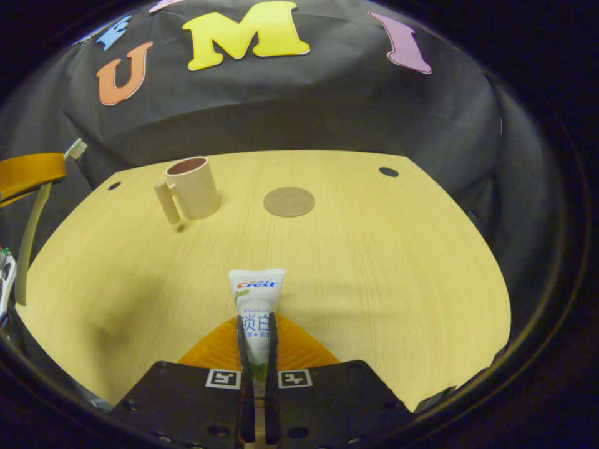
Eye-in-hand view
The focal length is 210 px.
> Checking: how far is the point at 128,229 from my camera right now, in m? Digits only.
0.289
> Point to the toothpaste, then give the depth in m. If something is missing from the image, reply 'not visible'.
256,299, 0.141 m
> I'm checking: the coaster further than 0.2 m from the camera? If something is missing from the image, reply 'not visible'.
Yes
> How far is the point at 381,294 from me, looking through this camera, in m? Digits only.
0.220
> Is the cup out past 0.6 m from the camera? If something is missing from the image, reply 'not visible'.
No
